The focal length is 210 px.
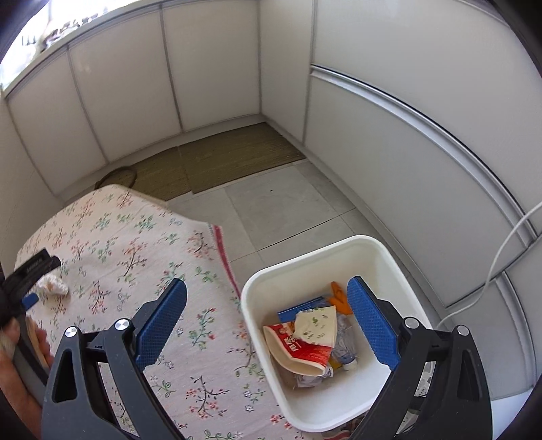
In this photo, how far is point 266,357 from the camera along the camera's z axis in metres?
0.20

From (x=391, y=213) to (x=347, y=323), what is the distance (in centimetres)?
30.1

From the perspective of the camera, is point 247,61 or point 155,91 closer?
point 155,91

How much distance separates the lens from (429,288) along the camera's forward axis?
0.43 m

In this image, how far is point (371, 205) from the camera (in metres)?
0.55

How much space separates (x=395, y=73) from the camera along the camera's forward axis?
0.29 m

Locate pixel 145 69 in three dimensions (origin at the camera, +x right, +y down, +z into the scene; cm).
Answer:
(-48.1, -61.0, 54.9)

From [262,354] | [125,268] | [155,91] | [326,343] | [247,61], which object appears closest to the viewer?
[262,354]

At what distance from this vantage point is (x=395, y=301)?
0.26m

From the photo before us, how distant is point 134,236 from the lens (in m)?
0.30

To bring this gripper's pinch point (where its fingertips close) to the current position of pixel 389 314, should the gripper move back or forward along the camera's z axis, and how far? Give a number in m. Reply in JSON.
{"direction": "back", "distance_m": 0.059}

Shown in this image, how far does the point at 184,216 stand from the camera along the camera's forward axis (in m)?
0.67

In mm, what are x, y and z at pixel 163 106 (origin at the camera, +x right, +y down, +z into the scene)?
(-443, -507, 715)

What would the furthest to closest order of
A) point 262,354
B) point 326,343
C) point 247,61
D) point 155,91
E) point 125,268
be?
point 247,61 → point 155,91 → point 326,343 → point 125,268 → point 262,354

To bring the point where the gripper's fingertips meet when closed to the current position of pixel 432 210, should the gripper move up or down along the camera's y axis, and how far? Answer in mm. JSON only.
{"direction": "up", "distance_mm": 66}

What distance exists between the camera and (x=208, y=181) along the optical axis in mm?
765

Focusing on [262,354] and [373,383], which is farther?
[373,383]

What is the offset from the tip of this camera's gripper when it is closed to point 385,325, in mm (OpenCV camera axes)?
(45, 3, -64)

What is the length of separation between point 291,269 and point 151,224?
0.791ft

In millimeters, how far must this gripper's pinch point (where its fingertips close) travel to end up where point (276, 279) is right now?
148

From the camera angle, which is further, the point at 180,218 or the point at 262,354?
the point at 180,218

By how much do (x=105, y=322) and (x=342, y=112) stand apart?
69.5 centimetres

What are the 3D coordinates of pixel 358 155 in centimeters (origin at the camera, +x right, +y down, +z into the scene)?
(25.3, -19.1, 51.9)

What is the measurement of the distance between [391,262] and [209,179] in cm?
68.4

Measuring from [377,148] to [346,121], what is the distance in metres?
0.12

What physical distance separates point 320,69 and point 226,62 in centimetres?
46.1

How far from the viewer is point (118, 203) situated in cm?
34.8
